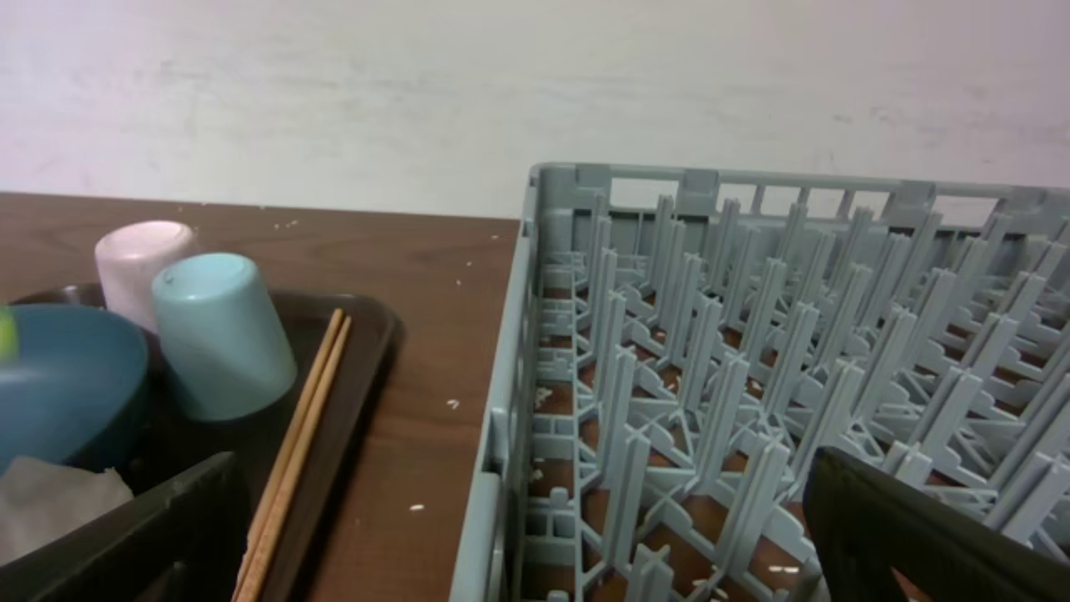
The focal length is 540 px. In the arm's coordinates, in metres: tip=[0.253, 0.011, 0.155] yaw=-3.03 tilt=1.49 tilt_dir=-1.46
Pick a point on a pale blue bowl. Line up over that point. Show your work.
Pale blue bowl: pixel (76, 377)
Going straight down, the gripper lands: below the image
Error right in the image: about -0.284 m
Error up in the image: about 0.202 m
Image right, in the arm's axes = (cos(yaw), sin(yaw)) = (cos(-3.03), sin(-3.03)) = (-0.994, -0.111)
Image up, in the arm's axes = (-sin(yaw), cos(yaw)) = (0.111, -0.994)
Move = error right * image right + error up * image up = -0.284 * (-0.994, -0.111) + 0.202 * (0.111, -0.994) = (0.305, -0.169) m
Target = tip + move = (0.253, 0.011) + (0.305, -0.169) = (0.558, -0.158) m
Length of the move = sqrt(0.305^2 + (-0.169)^2) = 0.349 m
Already lined up (within 0.02 m)? 0.349 >= 0.02, so no
